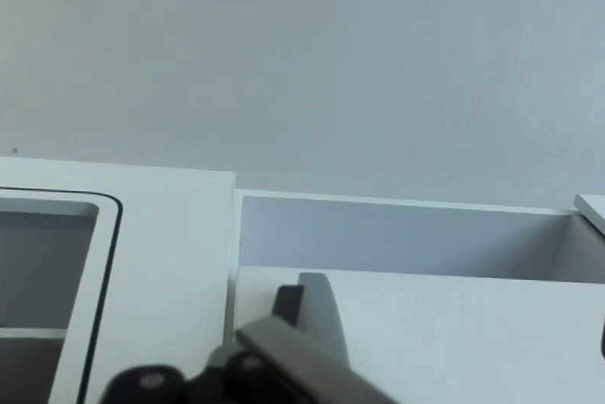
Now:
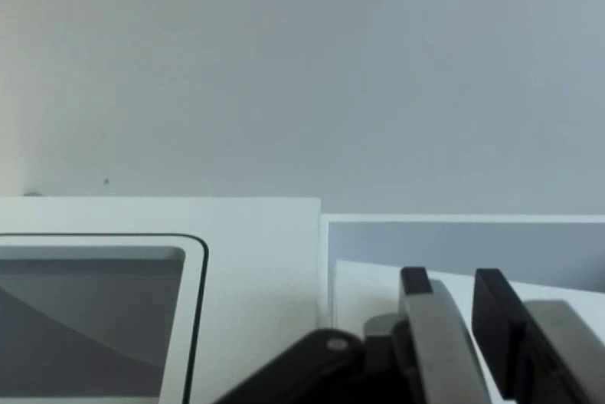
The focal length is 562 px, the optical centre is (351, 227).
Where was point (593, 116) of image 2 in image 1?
[486, 120]
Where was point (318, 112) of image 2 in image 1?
[238, 95]
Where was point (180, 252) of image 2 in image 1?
[94, 209]
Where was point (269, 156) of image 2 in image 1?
[187, 134]
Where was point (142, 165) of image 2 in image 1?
[55, 134]
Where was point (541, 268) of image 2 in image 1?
[436, 251]
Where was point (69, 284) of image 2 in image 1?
out of view
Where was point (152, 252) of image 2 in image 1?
[64, 207]
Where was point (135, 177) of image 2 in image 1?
[47, 146]
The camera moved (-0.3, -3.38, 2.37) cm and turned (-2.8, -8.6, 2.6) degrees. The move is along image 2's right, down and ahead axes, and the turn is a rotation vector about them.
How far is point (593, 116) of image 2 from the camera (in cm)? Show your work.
Same point in image 1: (486, 120)
Lens distortion: small
Corrected for the turn = (486, 120) rotated by (2.8, 8.6, -2.6) degrees = (575, 77)
Shift in y = 77 - 116 = -39 px
Pixels from centre = 77 - 227 = -150 px
Depth = (focal length * move down - pixels from centre * move ahead) / shift = (562 * (-3.38) - (-150) * 2.37) / (-39) = (-1899.56 - (-355.5)) / (-39) = -1544.06 / (-39) = 39.6 cm
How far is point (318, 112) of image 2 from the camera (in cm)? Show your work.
Same point in image 1: (238, 95)
Lens distortion: small
Corrected for the turn = (238, 95) rotated by (2.8, 8.6, -2.6) degrees = (317, 72)
Shift in y = 72 - 112 = -40 px
Pixels from centre = 72 - 227 = -155 px
Depth = (focal length * move down - pixels from centre * move ahead) / shift = (562 * (-3.38) - (-155) * 2.37) / (-40) = (-1899.56 - (-367.35)) / (-40) = -1532.21 / (-40) = 38.3 cm
